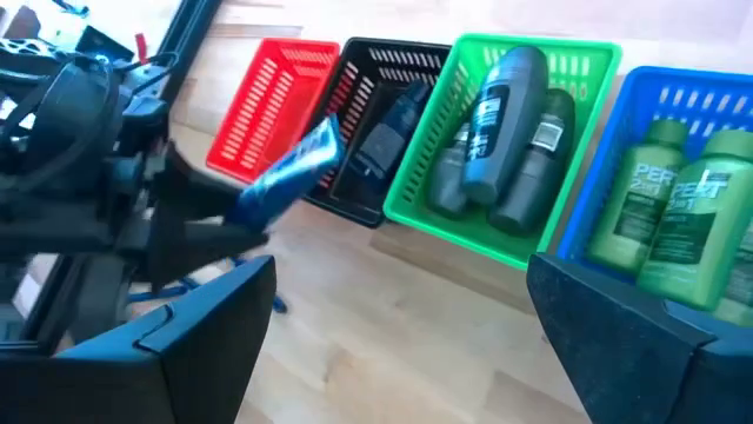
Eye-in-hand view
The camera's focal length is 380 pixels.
Looking at the picture, would you say the red basket at [286, 78] is left or right of the green basket at [584, 60]?
left
Which direction, right or left, takes the gripper closer to the cap at [667, 131]?
right
If the black basket at [382, 64] stays put, which way does the green basket at [584, 60] go to reach it, right or left?
left
Against the cap at [667, 131], is the black basket at [382, 64] down or up in the picture?
up
